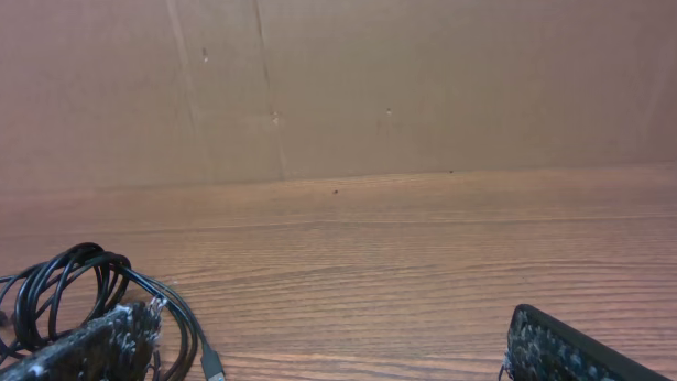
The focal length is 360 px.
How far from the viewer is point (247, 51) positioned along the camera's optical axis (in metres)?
0.565

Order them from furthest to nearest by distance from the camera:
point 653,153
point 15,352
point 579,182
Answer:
point 653,153
point 579,182
point 15,352

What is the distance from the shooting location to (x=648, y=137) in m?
0.565

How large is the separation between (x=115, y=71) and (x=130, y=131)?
10.5 centimetres

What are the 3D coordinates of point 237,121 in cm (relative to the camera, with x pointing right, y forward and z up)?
(-17.5, 61.5, 11.9)

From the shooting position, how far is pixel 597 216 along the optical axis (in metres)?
0.452

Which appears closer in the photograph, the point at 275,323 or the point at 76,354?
the point at 76,354

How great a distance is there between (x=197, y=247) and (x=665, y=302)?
0.507m

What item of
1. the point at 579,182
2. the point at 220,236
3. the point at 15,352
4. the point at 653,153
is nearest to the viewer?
the point at 15,352

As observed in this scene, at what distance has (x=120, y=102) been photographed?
0.620m

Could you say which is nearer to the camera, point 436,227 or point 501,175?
point 436,227

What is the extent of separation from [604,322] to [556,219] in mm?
173

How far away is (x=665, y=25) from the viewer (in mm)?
499

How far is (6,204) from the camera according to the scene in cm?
67.9

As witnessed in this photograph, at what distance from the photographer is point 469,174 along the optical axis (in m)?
0.599

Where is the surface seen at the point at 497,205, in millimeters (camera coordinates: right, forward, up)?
(221, 499, -21)

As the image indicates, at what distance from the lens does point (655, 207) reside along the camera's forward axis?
0.455 meters

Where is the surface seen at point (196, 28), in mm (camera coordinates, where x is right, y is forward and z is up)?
(-223, 556, 255)

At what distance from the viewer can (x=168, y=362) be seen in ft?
1.019

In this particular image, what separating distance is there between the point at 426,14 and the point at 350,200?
0.296m

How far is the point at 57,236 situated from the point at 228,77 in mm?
360

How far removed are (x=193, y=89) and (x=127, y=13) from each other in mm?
147
